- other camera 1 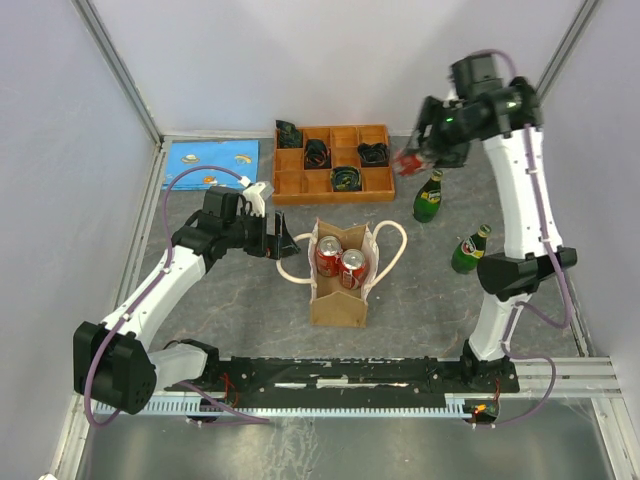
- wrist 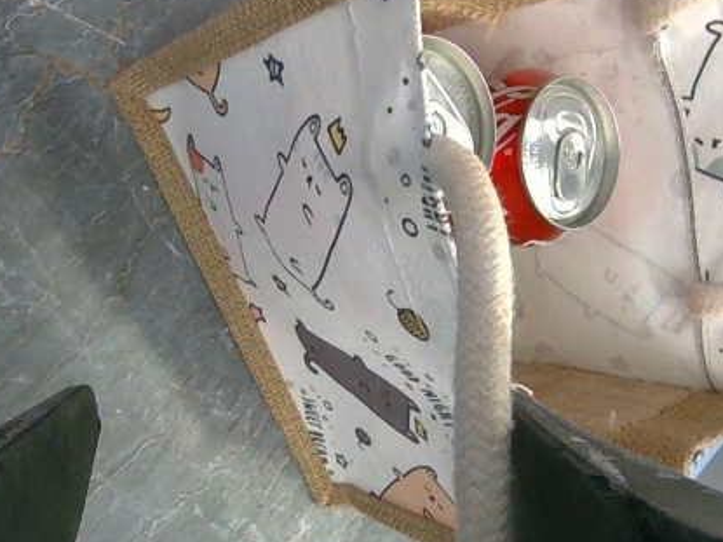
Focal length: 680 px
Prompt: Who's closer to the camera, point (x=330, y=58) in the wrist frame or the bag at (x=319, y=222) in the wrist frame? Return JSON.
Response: {"answer": "point (x=330, y=58) in the wrist frame"}

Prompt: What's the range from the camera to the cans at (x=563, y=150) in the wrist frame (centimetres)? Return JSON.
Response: {"answer_cm": 24.5}

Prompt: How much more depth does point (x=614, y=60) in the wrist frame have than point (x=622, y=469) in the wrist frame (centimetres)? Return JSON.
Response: {"answer_cm": 17.3}

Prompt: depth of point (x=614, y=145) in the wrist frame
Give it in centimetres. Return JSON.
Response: {"answer_cm": 26.2}

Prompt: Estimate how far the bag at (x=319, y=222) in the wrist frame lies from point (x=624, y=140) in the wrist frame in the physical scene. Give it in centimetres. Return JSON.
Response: {"answer_cm": 14.8}

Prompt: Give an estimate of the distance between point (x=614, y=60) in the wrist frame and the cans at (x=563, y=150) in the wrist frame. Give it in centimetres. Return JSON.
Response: {"answer_cm": 5.3}

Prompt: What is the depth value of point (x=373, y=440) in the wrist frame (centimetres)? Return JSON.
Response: {"answer_cm": 26.6}

